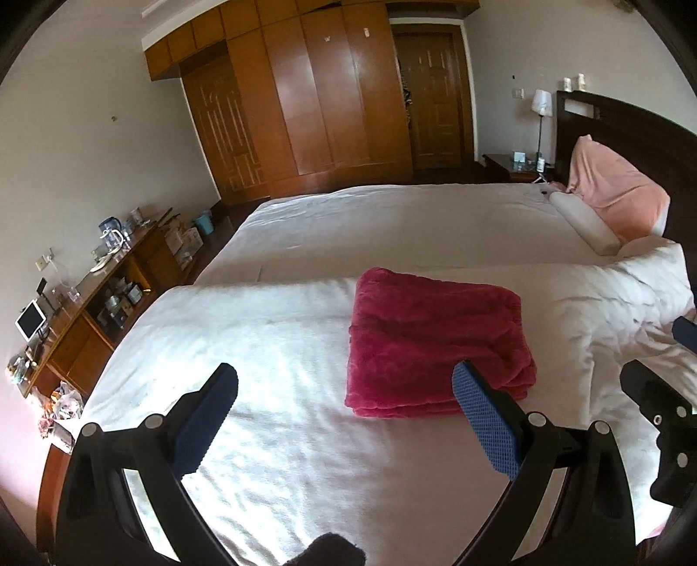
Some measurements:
Query: Of the point at (547, 323) and the point at (465, 152), which has the smaller depth?
Result: the point at (547, 323)
Query: Length of the straight line joining the point at (429, 93) and the point at (449, 480)?
Result: about 381.5 cm
Query: Give the 3D distance separating the point at (333, 295) and the point at (429, 78).
Result: about 351.3 cm
Query: Is the point at (333, 295) less than 40 cm out from the lens? True or false?
Result: false
Query: Taking depth into account, what's the distance between the point at (465, 152) and the point at (355, 457)?
Result: about 382.0 cm
Query: Can you tell how far the point at (429, 93) is from the camera?
Result: about 271.9 cm
Query: From the camera, how far is the point at (355, 457)?
Result: about 38.3 cm
